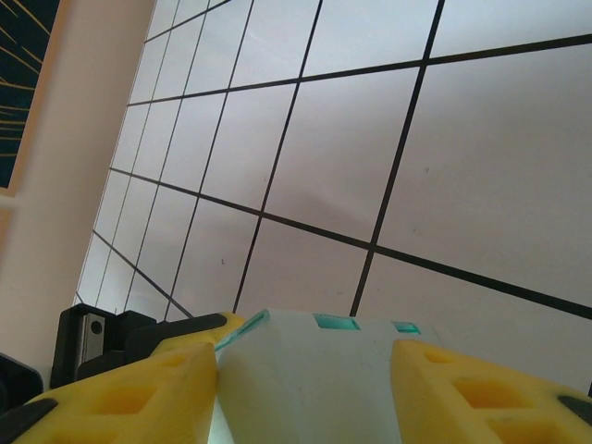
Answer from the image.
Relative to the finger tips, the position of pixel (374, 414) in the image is lower.
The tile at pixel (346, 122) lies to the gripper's right.
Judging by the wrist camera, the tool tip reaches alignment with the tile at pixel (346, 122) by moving up.
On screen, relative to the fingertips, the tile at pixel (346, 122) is higher.
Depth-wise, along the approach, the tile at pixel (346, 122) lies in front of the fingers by 158 millimeters.
